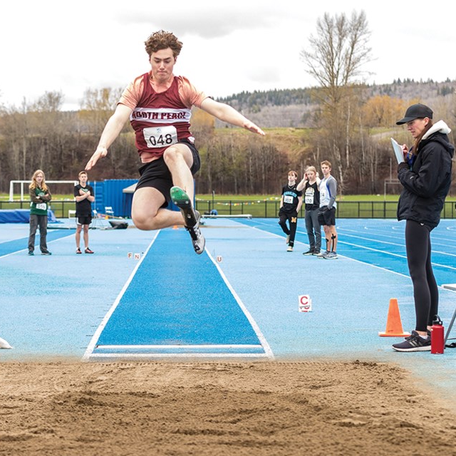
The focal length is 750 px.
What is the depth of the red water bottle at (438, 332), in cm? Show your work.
Opposite edges: (437, 314), (437, 354)
True span ≈ 34.0 cm
Span in pixels = 354 - 314 = 40 px
Distance = focal length * true span / span in pixels = 750 * 34.0 / 40 = 637.5 cm
